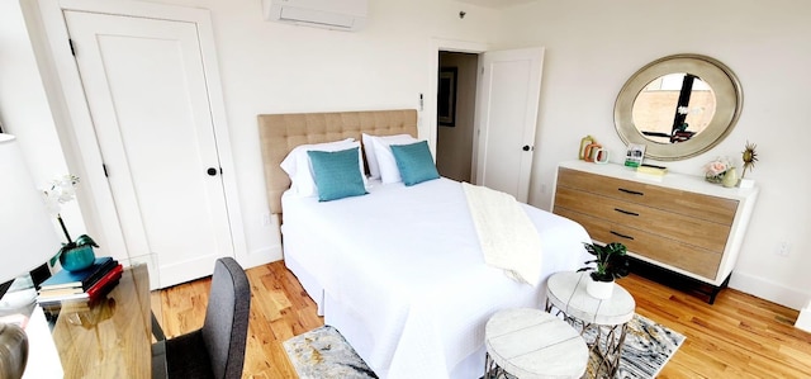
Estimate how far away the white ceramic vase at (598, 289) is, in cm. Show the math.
Edges: (585, 289), (613, 289)
Real span ≈ 13.7 cm
Span in pixels = 613 - 585 = 28 px
Focal length ≈ 330 px
Distance from the camera = focal length × real span / span in pixels = 330 × 13.7 / 28 = 161.5 cm
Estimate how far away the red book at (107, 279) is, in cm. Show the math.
Edges: (88, 298), (123, 266)
Real span ≈ 18.9 cm
Span in pixels = √((123 - 88)² + (298 - 266)²) = 47 px
Distance from the camera = focal length × real span / span in pixels = 330 × 18.9 / 47 = 132.7 cm
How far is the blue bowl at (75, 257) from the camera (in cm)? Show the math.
Edges: (59, 263), (95, 254)
Real span ≈ 14.4 cm
Span in pixels = √((95 - 59)² + (263 - 254)²) = 37 px
Distance from the camera = focal length × real span / span in pixels = 330 × 14.4 / 37 = 128.4 cm
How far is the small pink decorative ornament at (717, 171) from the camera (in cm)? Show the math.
Edges: (704, 166), (733, 166)
Real span ≈ 22.1 cm
Span in pixels = 733 - 704 = 29 px
Distance from the camera = focal length × real span / span in pixels = 330 × 22.1 / 29 = 251.5 cm
